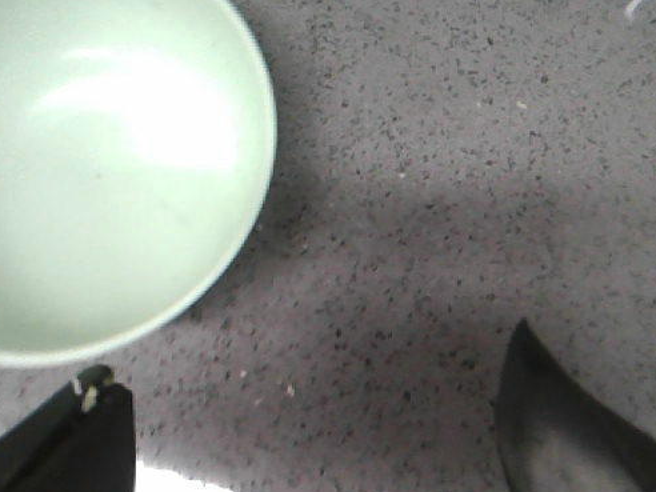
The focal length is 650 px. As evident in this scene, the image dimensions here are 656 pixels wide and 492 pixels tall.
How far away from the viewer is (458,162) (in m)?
0.264

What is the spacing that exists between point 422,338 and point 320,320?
38mm

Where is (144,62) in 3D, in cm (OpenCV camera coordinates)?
(-7.0, -7.1, 24.8)

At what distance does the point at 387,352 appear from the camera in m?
0.247

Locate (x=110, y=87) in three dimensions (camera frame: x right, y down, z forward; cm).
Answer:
(-8.7, -6.3, 25.7)

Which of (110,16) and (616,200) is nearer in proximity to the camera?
(110,16)

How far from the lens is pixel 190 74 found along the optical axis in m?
0.241

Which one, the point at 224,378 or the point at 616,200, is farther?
the point at 616,200

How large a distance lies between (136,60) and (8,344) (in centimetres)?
11.9

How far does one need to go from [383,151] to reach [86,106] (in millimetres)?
119

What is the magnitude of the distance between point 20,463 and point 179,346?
0.524 ft

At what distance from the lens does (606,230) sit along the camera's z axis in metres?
0.264

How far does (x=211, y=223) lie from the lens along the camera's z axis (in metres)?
0.243

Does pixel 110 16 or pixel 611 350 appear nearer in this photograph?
pixel 110 16

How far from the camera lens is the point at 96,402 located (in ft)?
0.325

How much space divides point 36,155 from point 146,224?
0.051 metres

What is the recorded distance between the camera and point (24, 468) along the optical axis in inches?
3.16

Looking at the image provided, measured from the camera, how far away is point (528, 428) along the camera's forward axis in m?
0.103

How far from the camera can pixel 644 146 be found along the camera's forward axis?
27.3 centimetres

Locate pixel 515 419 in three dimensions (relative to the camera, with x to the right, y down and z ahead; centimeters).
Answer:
(3.0, 2.8, 10.9)

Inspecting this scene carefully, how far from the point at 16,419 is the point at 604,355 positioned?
21.5cm
